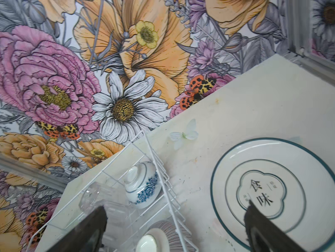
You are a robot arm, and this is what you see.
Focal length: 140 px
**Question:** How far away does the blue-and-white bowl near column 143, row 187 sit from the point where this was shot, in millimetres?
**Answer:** Somewhere near 326 millimetres.

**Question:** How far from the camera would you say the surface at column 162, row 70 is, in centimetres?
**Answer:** Roughly 45.6 centimetres.

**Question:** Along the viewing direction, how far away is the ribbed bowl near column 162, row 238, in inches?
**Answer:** Looks like 8.6 inches.

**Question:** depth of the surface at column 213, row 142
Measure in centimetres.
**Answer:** 35.5 centimetres or so.

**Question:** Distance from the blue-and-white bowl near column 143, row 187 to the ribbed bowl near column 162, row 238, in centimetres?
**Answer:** Straight line: 12.3 centimetres.

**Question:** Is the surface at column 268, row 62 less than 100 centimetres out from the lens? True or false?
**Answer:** True.

